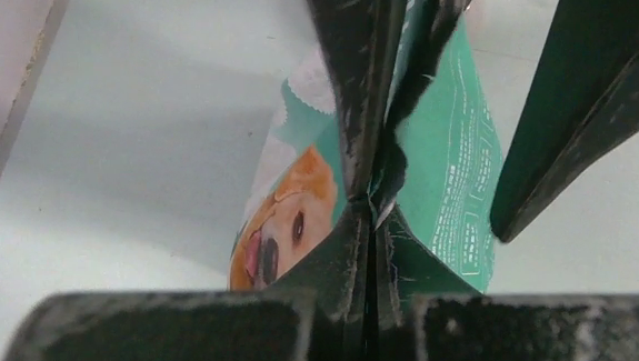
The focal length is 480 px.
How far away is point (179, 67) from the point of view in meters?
0.53

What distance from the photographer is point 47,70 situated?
55.7cm

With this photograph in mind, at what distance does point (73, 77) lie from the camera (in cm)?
54.9

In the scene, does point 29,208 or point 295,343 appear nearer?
point 295,343

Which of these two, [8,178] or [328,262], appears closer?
[328,262]

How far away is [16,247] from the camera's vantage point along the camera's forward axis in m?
0.55

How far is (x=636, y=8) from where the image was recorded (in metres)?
0.07

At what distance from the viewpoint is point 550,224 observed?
44.0 centimetres

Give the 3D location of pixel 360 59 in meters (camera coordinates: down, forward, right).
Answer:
(-0.023, 0.089, 0.008)

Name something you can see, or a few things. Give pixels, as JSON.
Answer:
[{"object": "bag", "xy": [457, 169]}]

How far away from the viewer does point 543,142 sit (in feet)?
0.33

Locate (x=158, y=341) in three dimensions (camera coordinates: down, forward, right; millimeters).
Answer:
(11, 34, -11)

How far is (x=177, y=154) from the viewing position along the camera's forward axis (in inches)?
20.38

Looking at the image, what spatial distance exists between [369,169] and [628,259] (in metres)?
0.42

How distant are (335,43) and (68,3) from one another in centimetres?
57.8

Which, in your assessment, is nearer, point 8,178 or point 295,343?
point 295,343

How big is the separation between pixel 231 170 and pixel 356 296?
439mm

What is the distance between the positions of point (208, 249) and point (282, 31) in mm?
238
